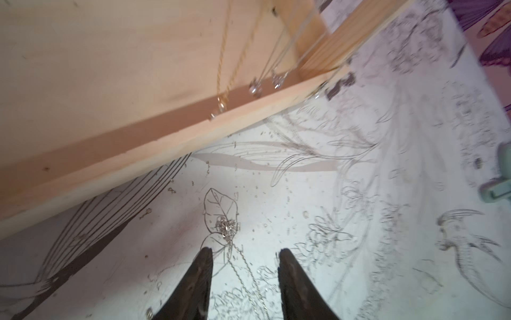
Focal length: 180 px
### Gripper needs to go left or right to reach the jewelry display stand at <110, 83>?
left

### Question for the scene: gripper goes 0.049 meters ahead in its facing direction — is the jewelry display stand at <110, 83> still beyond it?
yep

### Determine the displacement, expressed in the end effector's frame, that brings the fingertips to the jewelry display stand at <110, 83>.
left 0.106 meters / up 0.073 meters / forward 0.086 meters

